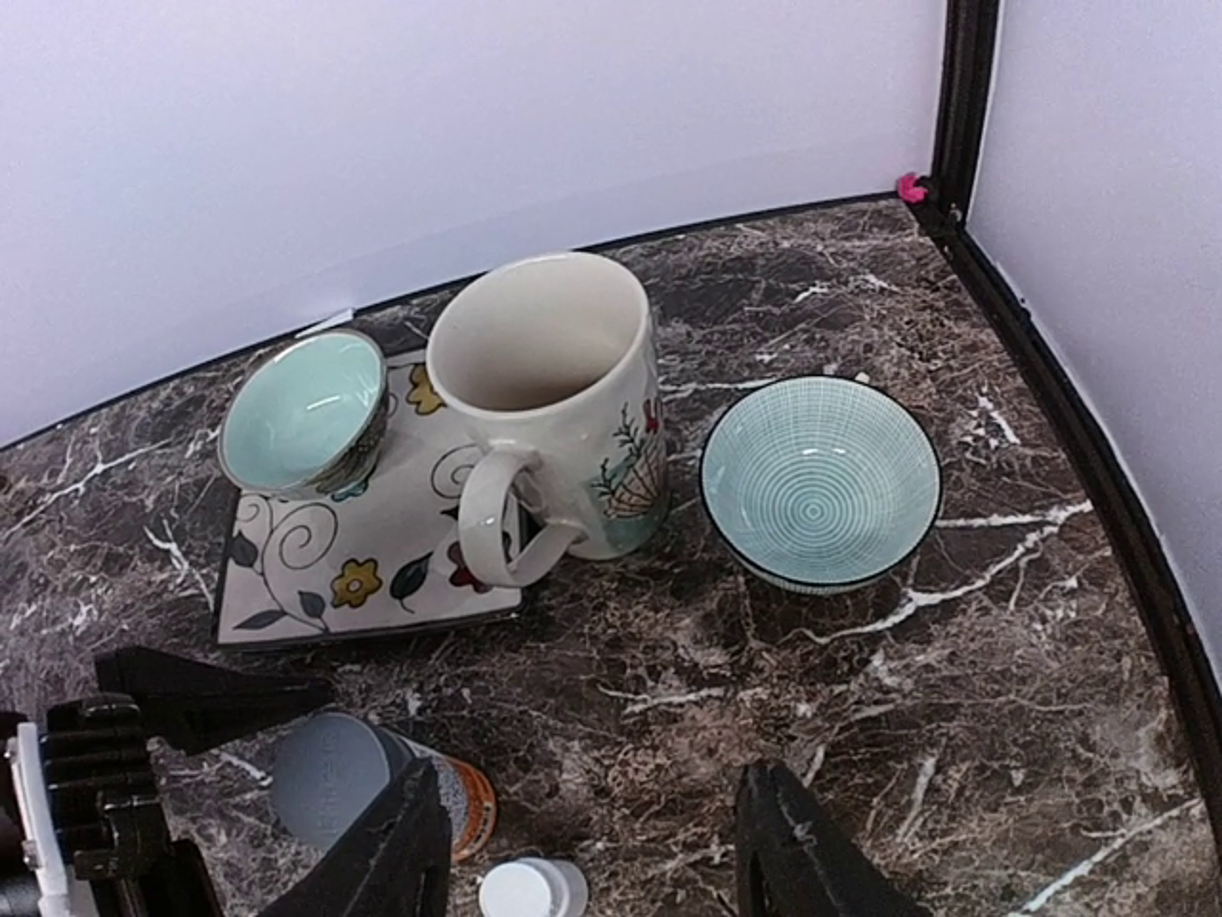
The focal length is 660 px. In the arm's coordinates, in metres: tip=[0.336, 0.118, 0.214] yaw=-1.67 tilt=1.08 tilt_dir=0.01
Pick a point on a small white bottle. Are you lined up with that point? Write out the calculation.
Small white bottle: pixel (531, 887)
Going straight down, the gripper lands at: (691, 838)
Error right in the image ~ -0.057 m
Error up in the image ~ -0.021 m
Image right, in the arm's axes = (cos(yaw), sin(yaw)) = (cos(-1.67), sin(-1.67)) = (-0.099, -0.995)
Image up, in the arm's axes = (-sin(yaw), cos(yaw)) = (0.995, -0.099)
Move = error right * image right + error up * image up = -0.057 * (-0.099, -0.995) + (-0.021) * (0.995, -0.099) = (-0.015, 0.059) m
Goal = tip + move = (0.336, 0.118) + (-0.015, 0.059) = (0.321, 0.177) m
Distance to move = sqrt((-0.015)**2 + 0.059**2) = 0.061 m
Lined up (within 0.02 m)? 0.061 >= 0.02, so no
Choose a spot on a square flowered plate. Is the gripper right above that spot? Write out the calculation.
Square flowered plate: pixel (363, 562)
Going straight down, the gripper lands at: (691, 838)
Error right in the image ~ -0.181 m
Error up in the image ~ 0.152 m
Image right, in the arm's axes = (cos(yaw), sin(yaw)) = (cos(-1.67), sin(-1.67)) = (-0.099, -0.995)
Image up, in the arm's axes = (-sin(yaw), cos(yaw)) = (0.995, -0.099)
Move = error right * image right + error up * image up = -0.181 * (-0.099, -0.995) + 0.152 * (0.995, -0.099) = (0.169, 0.165) m
Goal = tip + move = (0.336, 0.118) + (0.169, 0.165) = (0.505, 0.283) m
Distance to move = sqrt(0.169**2 + 0.165**2) = 0.236 m
Lined up (within 0.02 m)? 0.236 >= 0.02, so no
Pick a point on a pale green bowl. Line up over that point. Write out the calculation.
Pale green bowl: pixel (821, 478)
Going straight down, the gripper lands at: (691, 838)
Error right in the image ~ 0.080 m
Error up in the image ~ 0.171 m
Image right, in the arm's axes = (cos(yaw), sin(yaw)) = (cos(-1.67), sin(-1.67)) = (-0.099, -0.995)
Image up, in the arm's axes = (-sin(yaw), cos(yaw)) = (0.995, -0.099)
Move = error right * image right + error up * image up = 0.080 * (-0.099, -0.995) + 0.171 * (0.995, -0.099) = (0.162, -0.097) m
Goal = tip + move = (0.336, 0.118) + (0.162, -0.097) = (0.498, 0.021) m
Distance to move = sqrt(0.162**2 + (-0.097)**2) = 0.189 m
Lined up before the move (within 0.02 m)? 0.189 >= 0.02, so no
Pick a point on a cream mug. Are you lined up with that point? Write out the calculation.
Cream mug: pixel (541, 358)
Going straight down, the gripper lands at: (691, 838)
Error right in the image ~ -0.050 m
Error up in the image ~ 0.206 m
Image right, in the arm's axes = (cos(yaw), sin(yaw)) = (cos(-1.67), sin(-1.67)) = (-0.099, -0.995)
Image up, in the arm's axes = (-sin(yaw), cos(yaw)) = (0.995, -0.099)
Move = error right * image right + error up * image up = -0.050 * (-0.099, -0.995) + 0.206 * (0.995, -0.099) = (0.210, 0.029) m
Goal = tip + move = (0.336, 0.118) + (0.210, 0.029) = (0.546, 0.147) m
Distance to move = sqrt(0.210**2 + 0.029**2) = 0.212 m
Lined up (within 0.02 m)? 0.212 >= 0.02, so no
